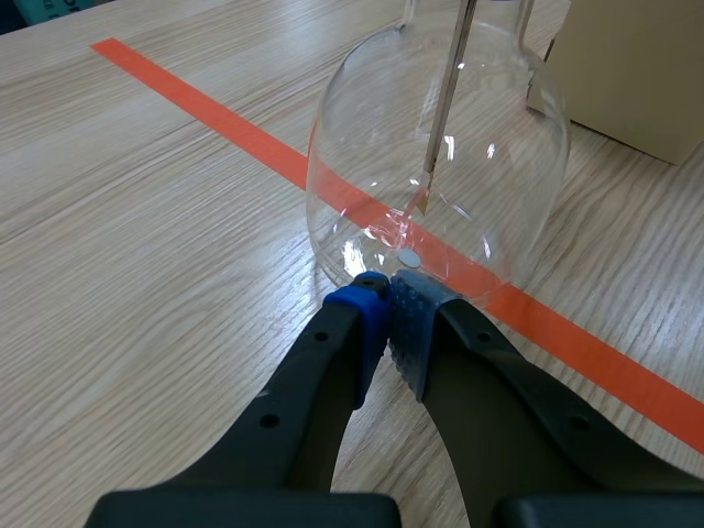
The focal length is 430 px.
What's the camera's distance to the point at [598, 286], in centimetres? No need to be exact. Around 19 cm.
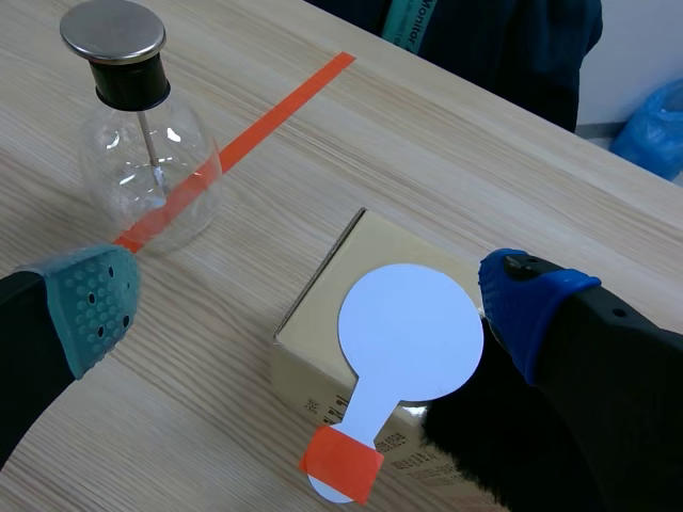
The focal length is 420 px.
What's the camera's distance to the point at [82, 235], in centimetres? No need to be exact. Around 32 cm.
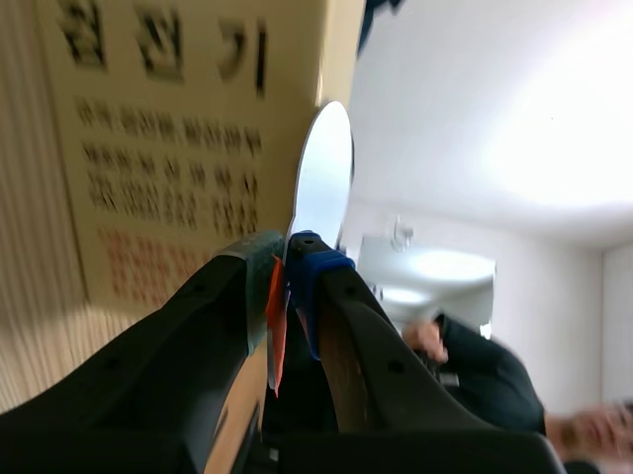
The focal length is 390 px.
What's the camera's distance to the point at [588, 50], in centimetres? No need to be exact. Around 116 cm.
